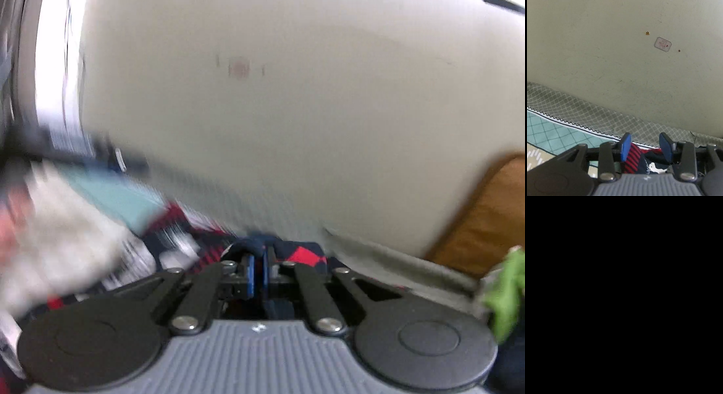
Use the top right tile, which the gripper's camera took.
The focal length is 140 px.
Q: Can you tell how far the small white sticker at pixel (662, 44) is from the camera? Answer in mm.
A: Depth: 262 millimeters.
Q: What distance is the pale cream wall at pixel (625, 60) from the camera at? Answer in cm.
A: It's 28.4 centimeters away.
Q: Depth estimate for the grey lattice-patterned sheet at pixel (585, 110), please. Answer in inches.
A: I'd say 12.7 inches.
